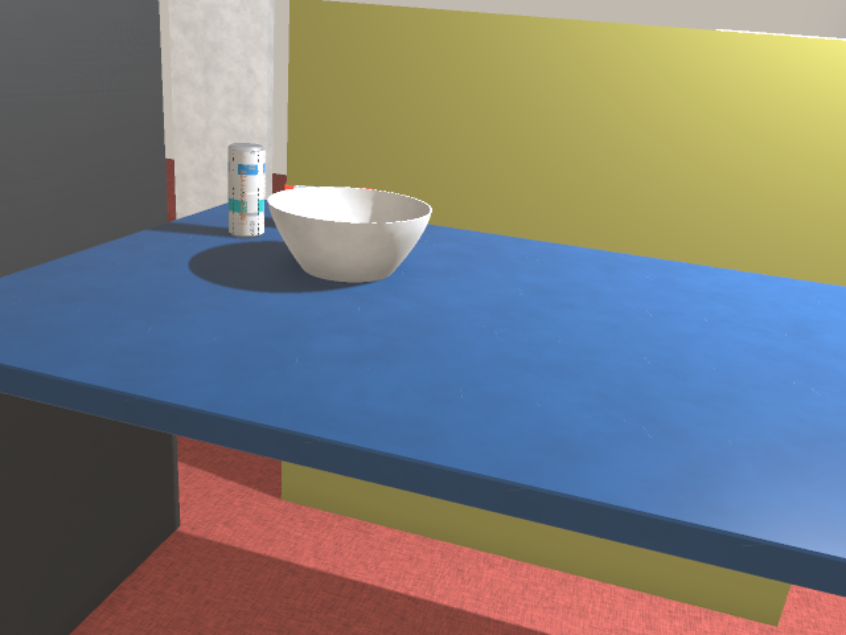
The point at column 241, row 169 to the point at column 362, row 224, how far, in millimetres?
287 millimeters
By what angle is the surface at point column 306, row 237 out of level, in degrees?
66°
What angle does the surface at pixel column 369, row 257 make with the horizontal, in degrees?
60°
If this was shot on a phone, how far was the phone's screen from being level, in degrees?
69°
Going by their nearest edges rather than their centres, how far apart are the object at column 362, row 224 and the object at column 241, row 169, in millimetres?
80 millimeters
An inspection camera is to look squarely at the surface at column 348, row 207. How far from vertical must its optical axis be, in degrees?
67°
